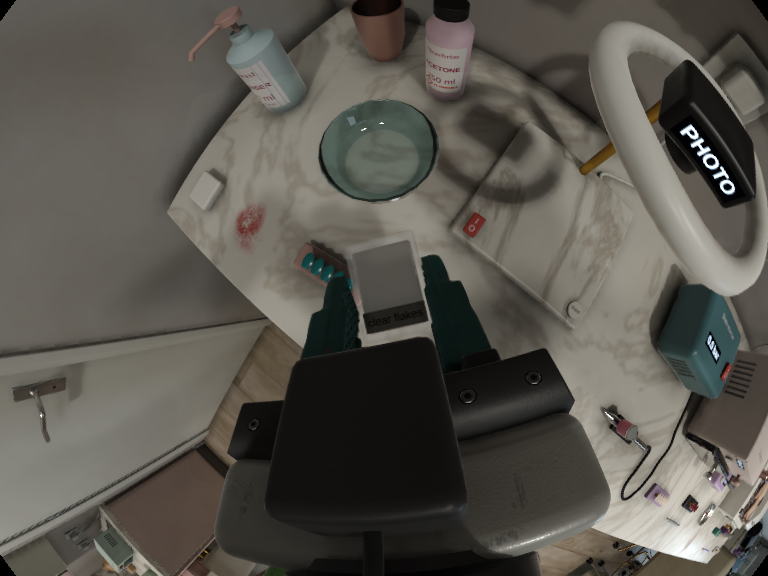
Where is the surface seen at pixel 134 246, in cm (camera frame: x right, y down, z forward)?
(-46.3, -7.7, 37.4)

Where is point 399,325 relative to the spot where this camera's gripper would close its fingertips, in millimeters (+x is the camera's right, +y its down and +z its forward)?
(6, 22, -1)

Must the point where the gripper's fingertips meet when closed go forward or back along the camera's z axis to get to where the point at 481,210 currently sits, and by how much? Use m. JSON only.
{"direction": "forward", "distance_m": 0.143}

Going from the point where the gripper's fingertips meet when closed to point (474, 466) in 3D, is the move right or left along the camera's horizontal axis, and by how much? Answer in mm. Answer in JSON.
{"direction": "right", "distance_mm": 16}

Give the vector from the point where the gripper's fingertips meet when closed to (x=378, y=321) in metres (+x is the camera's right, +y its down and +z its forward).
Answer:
(-0.005, 0.020, 0.001)

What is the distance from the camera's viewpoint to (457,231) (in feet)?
0.998

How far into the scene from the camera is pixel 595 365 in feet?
0.955

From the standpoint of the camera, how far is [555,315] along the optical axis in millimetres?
292

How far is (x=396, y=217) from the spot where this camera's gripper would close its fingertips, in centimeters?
18.8

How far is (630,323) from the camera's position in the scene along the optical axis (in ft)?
0.933

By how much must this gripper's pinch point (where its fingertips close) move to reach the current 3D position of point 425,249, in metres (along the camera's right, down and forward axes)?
(0.046, -0.044, 0.164)

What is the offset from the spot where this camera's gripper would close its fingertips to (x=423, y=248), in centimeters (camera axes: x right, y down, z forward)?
(4.3, -4.5, 16.4)

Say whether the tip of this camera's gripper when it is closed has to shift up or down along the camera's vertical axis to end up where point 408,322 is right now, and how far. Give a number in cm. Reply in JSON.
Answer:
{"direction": "down", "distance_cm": 2.0}

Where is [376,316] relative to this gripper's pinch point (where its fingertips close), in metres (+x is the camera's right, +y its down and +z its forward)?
(-0.007, 0.017, 0.001)

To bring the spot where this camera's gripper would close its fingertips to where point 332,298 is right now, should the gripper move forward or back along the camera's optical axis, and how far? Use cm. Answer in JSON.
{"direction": "back", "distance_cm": 2.3}

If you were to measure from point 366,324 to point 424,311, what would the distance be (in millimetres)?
34

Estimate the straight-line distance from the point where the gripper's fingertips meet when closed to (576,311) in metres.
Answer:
0.258

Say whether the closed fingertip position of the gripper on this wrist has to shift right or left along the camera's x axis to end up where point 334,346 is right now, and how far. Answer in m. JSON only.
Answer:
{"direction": "left", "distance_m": 0.022}
